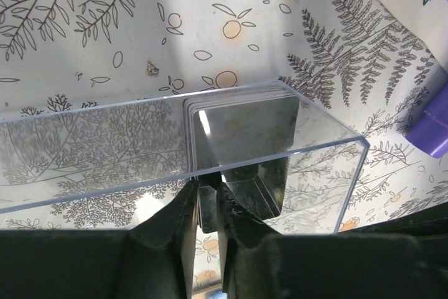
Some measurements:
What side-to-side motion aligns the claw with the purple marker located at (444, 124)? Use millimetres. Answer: Right 149 millimetres.
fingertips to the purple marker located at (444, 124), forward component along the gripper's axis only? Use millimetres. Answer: 38 millimetres.
